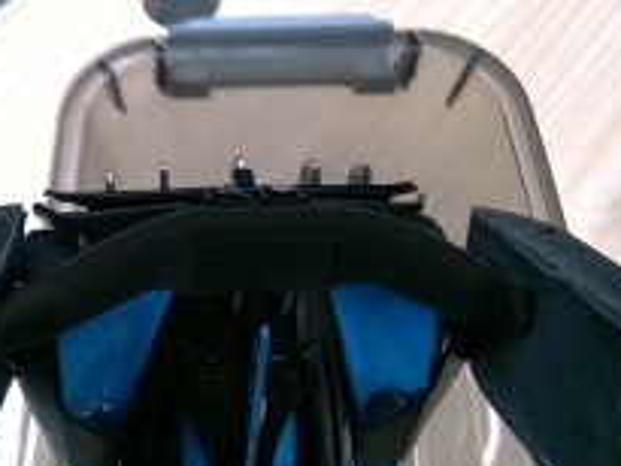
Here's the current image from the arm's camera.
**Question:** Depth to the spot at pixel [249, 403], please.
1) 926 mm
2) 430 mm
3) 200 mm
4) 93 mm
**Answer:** 4) 93 mm

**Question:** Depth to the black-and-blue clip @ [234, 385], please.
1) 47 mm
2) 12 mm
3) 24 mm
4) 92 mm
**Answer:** 4) 92 mm

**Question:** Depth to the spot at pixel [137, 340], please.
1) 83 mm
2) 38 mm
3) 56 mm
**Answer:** 1) 83 mm

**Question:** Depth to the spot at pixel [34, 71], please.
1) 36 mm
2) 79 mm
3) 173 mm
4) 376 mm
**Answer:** 4) 376 mm

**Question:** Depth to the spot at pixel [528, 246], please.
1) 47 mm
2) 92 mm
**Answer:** 2) 92 mm

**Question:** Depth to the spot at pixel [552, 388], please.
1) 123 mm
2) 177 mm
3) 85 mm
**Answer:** 3) 85 mm

